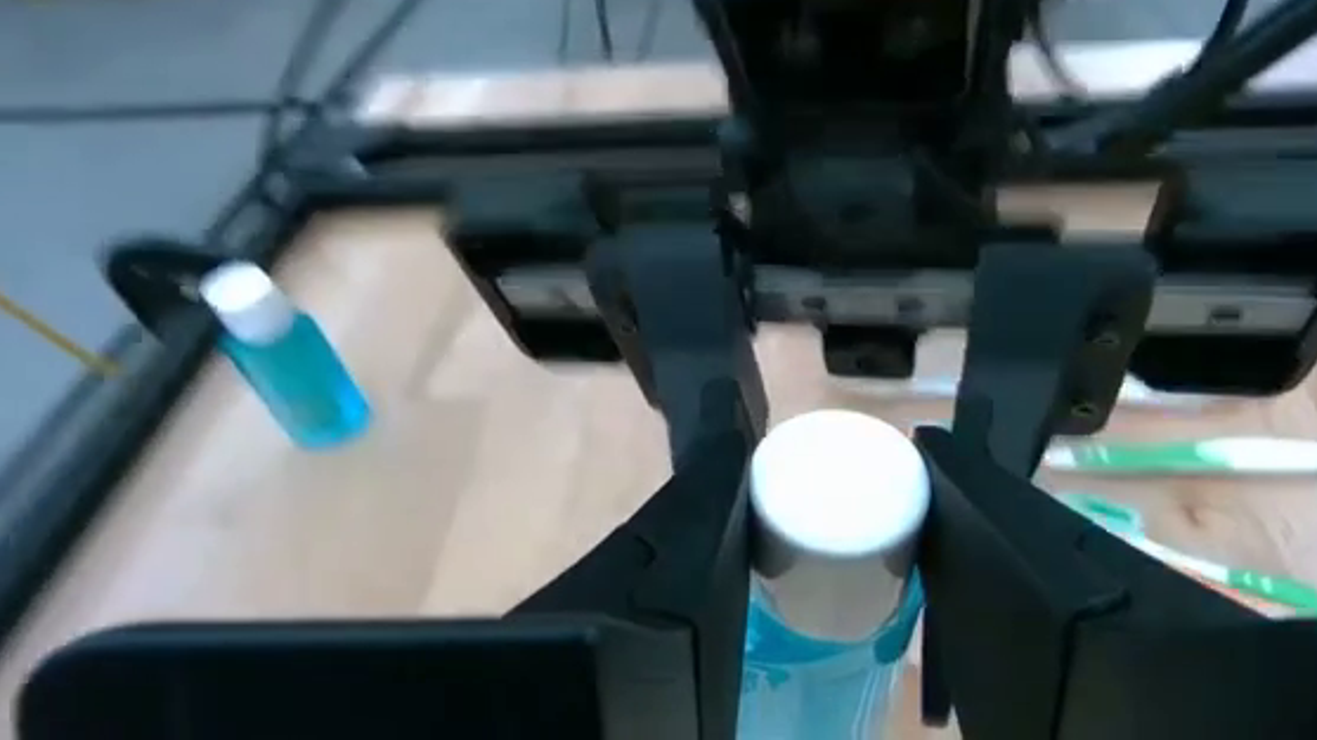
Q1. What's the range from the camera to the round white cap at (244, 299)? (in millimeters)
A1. 300

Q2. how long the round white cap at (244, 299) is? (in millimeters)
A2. 37

